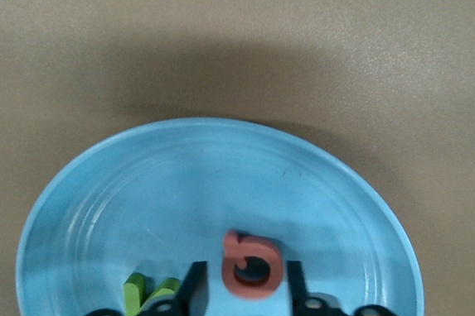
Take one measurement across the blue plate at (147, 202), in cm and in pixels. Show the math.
True size ≈ 17.5 cm
Edges: (17, 258), (395, 216)
Size in the image = √((395 - 17)² + (258 - 216)²) = 380 px
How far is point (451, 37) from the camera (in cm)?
14.0
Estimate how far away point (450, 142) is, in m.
0.15
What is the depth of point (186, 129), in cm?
13.5
